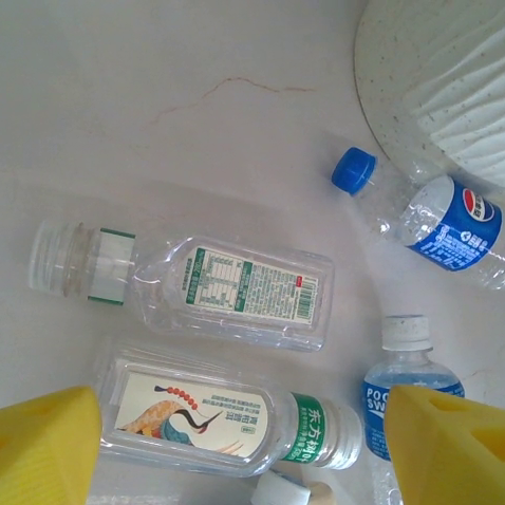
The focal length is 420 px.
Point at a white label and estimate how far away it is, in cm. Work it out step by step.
Position in the image: (203, 416)
Edge pixels: (187, 444), (200, 385)
Apparent span = √((200 - 187)² + (444 - 385)²) = 60 px
Actual span ≈ 2.8 cm
Depth = focal length · actual span / apparent span = 420 · 2.8 / 60 = 19.6 cm
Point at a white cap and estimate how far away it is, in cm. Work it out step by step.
Position in the image: (405, 332)
Edge pixels: (407, 315), (407, 351)
Apparent span = 351 - 315 = 36 px
Actual span ≈ 2.3 cm
Depth = focal length · actual span / apparent span = 420 · 2.3 / 36 = 26.8 cm
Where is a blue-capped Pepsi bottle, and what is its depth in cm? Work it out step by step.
Position in the image: (461, 231)
Edge pixels: (417, 253), (456, 181)
Apparent span = √((456 - 417)² + (253 - 181)²) = 82 px
Actual span ≈ 5.5 cm
Depth = focal length · actual span / apparent span = 420 · 5.5 / 82 = 28.2 cm
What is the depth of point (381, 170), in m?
0.290
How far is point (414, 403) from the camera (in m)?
0.080
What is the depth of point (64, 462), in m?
0.077
